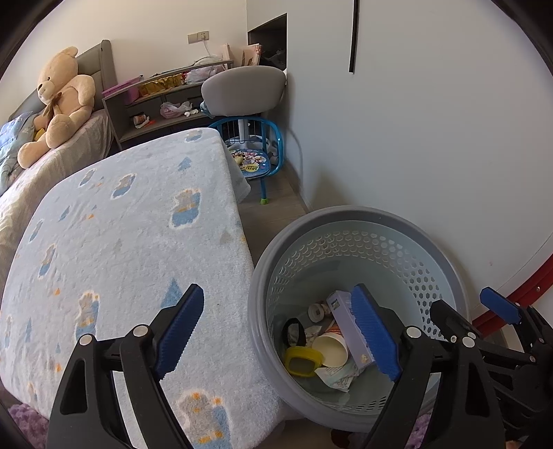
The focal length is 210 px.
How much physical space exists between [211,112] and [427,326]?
1025mm

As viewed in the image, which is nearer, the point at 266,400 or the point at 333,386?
the point at 266,400

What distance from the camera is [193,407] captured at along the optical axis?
130mm

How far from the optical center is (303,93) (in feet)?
2.26

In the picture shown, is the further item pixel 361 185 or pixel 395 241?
pixel 361 185

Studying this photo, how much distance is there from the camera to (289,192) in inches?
41.05

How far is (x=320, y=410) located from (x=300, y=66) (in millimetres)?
895

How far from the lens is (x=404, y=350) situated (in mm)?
61

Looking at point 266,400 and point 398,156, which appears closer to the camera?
point 266,400

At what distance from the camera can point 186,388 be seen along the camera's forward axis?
14.3cm

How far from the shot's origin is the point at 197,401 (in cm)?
13.5

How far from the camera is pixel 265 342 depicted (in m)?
0.15

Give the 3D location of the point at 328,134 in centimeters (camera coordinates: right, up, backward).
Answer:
(16.0, 27.8, -60.6)

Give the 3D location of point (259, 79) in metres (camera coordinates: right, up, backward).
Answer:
(-0.068, 0.589, -0.721)

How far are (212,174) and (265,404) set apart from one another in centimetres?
35.5

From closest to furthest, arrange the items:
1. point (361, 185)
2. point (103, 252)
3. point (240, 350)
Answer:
point (240, 350), point (103, 252), point (361, 185)

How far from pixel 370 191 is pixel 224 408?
50.2 cm

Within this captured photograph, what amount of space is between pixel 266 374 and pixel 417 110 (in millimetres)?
426

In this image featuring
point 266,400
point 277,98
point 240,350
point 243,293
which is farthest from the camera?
point 277,98

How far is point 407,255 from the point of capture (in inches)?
10.60

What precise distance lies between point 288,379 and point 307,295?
0.24 metres

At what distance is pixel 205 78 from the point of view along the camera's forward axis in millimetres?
1209

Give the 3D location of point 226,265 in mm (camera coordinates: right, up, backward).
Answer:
(-58, -47, -241)
